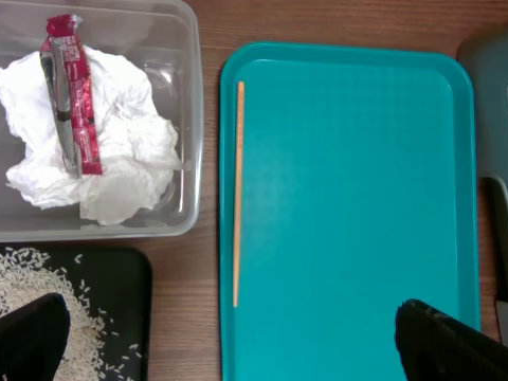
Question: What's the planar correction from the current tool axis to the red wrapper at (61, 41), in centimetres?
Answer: 12.5 cm left, 6.1 cm up

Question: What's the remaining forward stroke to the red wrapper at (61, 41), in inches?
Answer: about 7.9 in

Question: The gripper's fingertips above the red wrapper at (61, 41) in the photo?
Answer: no

